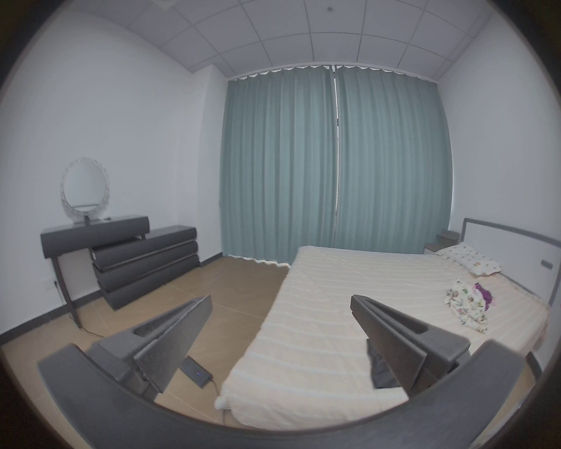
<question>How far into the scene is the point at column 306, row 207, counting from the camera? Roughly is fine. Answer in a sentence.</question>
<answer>The estimated depth of the point at column 306, row 207 from the camera is 189 centimeters.</answer>
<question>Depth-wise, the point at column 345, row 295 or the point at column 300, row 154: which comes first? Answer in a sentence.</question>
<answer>The point at column 345, row 295 and the point at column 300, row 154 differ in depth, and the closer of them is the point at column 345, row 295.</answer>
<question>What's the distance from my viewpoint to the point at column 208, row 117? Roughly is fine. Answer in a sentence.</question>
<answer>The camera sees the point at column 208, row 117 at a depth of 169 centimeters.</answer>
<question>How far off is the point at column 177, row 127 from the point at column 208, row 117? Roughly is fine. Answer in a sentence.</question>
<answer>distance from the point at column 208, row 117 to the point at column 177, row 127 is roughly 45 centimeters</answer>
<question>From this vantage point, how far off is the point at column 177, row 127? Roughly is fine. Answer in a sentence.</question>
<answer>By my estimate, the point at column 177, row 127 is 158 centimeters from the camera.</answer>
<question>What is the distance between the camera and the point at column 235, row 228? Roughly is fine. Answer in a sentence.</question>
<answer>Relative to the camera, the point at column 235, row 228 sits at a depth of 221 centimeters.</answer>
